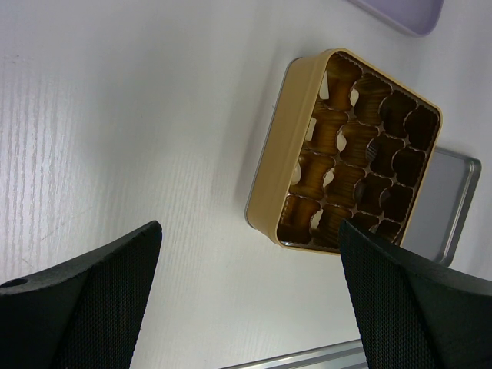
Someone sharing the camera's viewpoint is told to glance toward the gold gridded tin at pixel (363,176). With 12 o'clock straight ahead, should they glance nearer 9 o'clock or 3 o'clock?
3 o'clock.

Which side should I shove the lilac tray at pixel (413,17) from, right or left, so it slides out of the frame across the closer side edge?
Left.

